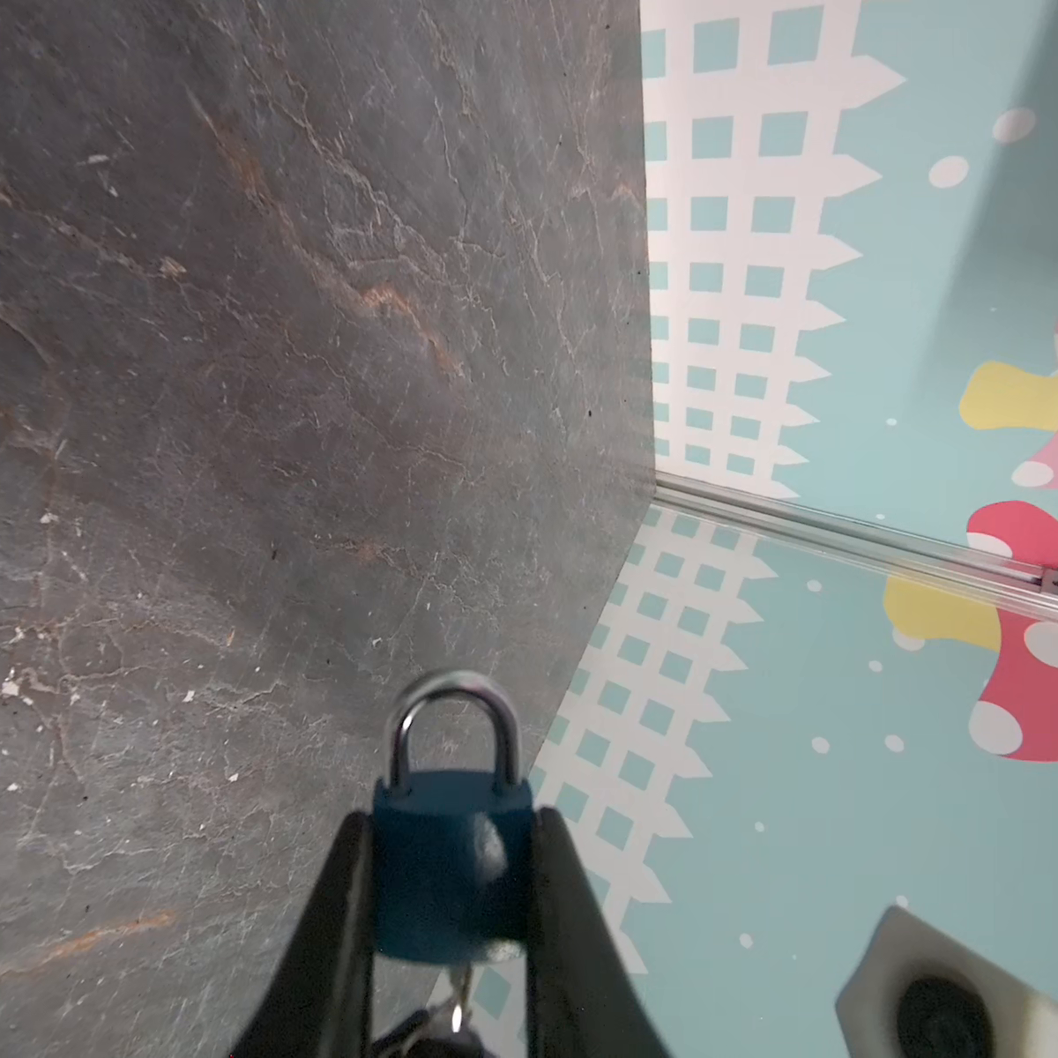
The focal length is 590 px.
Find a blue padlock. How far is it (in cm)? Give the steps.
Location: (451, 821)
Edge pixels: (372, 818), (532, 818)
Apparent size = 532 - 372 = 160 px
Actual size ≈ 2.3 cm
Distance = focal length · actual size / apparent size = 590 · 2.3 / 160 = 8.5 cm
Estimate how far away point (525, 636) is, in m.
0.511
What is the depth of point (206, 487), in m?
0.211
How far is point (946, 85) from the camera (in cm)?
37.8
